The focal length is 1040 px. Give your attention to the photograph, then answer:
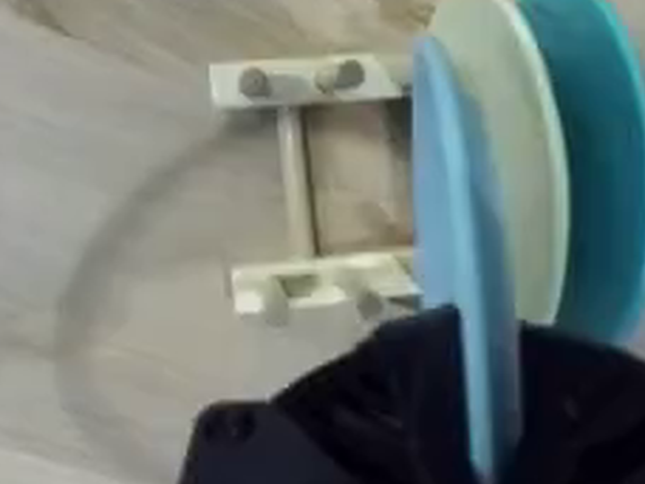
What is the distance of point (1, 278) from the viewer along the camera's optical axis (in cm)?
36.5

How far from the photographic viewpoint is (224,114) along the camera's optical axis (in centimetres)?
36.3

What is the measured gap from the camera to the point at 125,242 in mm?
366

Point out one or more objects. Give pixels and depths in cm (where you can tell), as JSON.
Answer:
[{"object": "pale blue plate", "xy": [468, 261]}, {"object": "dish rack", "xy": [306, 193], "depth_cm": 36.0}, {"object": "teal plate", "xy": [598, 114], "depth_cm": 26.7}, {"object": "cream plate", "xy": [521, 134], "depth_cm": 26.5}]

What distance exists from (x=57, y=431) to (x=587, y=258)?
0.197 m

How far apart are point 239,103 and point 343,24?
0.159ft

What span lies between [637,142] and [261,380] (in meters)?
0.173

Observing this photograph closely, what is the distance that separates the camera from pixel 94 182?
363 millimetres

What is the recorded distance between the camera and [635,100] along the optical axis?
25.4cm

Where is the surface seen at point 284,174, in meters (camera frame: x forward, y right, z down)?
(0.360, -0.012, -0.023)

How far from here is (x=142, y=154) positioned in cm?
36.3

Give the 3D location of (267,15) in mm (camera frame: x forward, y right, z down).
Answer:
(361, -18, -77)

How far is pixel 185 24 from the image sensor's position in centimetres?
35.9

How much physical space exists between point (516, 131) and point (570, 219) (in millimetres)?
30

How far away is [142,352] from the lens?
370 millimetres
